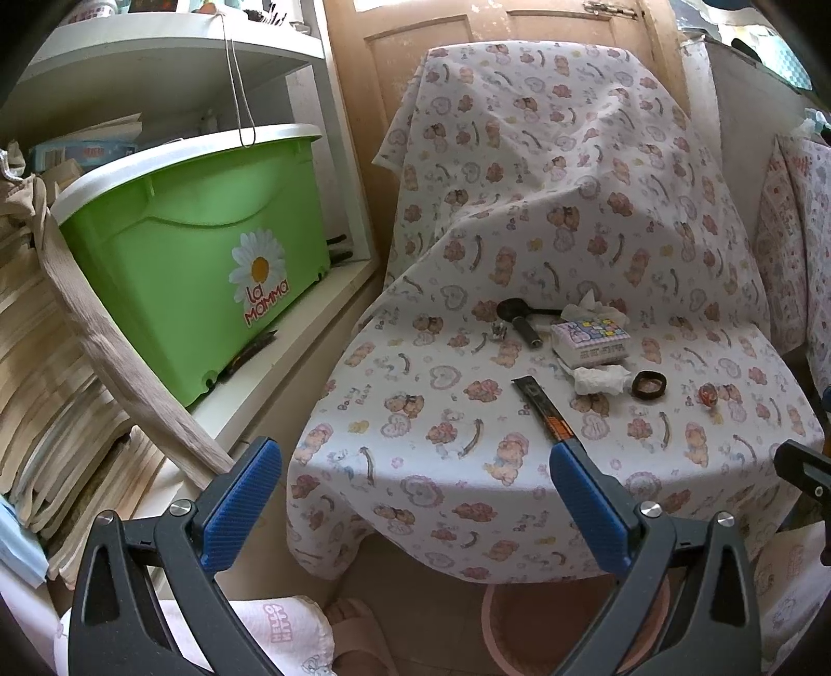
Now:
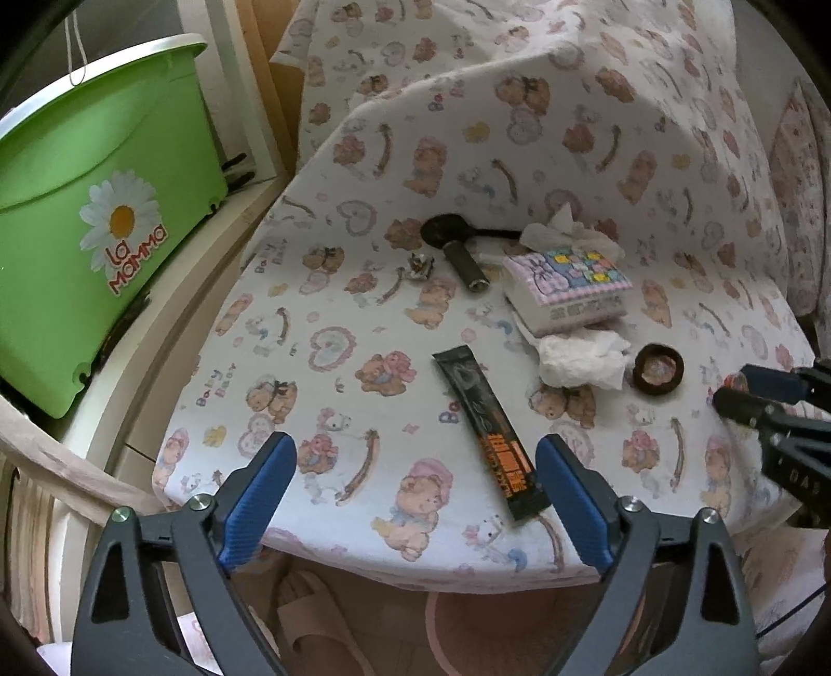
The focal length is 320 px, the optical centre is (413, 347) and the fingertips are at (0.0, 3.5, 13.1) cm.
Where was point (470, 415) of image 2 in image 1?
[537, 408]
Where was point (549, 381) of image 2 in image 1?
[581, 391]
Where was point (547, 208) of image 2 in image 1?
[578, 293]
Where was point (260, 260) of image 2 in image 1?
[379, 320]
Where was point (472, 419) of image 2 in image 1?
[538, 411]
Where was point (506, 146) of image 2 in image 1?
[552, 253]
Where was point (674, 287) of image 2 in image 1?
[666, 340]
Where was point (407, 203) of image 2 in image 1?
[489, 289]
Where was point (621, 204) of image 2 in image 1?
[627, 287]
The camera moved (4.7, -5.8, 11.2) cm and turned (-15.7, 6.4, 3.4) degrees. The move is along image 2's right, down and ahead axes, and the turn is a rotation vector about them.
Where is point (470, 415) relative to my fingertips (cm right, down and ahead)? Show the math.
In image 1: (537, 408)
Lens distortion: small
Without the rotation = (537, 408) rotated by (15.7, -6.4, -3.4) degrees = (497, 313)
Parallax in y = 313 - 415 = -102 px
Pixels from centre = 313 - 347 = -34 px
Depth = (focal length · move down - pixels from centre · move ahead) / parallax = (320 · (-5.8) - (-34) · 11.2) / (-102) = (-1856 - (-380.8)) / (-102) = -1475.2 / (-102) = 14.5 cm
Right of the camera ≈ 2.7 cm
Down from the camera ≈ 3.2 cm
Offset = (right, down, depth) - fingertips = (2.7, 3.2, 14.5) - (0.0, 3.5, 13.1) = (2.7, -0.3, 1.4) cm
Between the fingers? maybe
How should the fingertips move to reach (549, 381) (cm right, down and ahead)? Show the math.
In image 1: (581, 391)
Lens distortion: large, but it mostly cancels out here
Without the rotation = (581, 391) rotated by (15.7, -6.4, -3.4) degrees = (538, 294)
Parallax in y = 294 - 381 = -87 px
Pixels from centre = 294 - 347 = -53 px
Depth = (focal length · move down - pixels from centre · move ahead) / parallax = (320 · (-5.8) - (-53) · 11.2) / (-87) = (-1856 - (-593.6)) / (-87) = -1262.4 / (-87) = 14.5 cm
Right of the camera ≈ 6.7 cm
Down from the camera ≈ 1.7 cm
Offset = (right, down, depth) - fingertips = (6.7, 1.7, 14.5) - (0.0, 3.5, 13.1) = (6.7, -1.8, 1.4) cm
Between the fingers? no
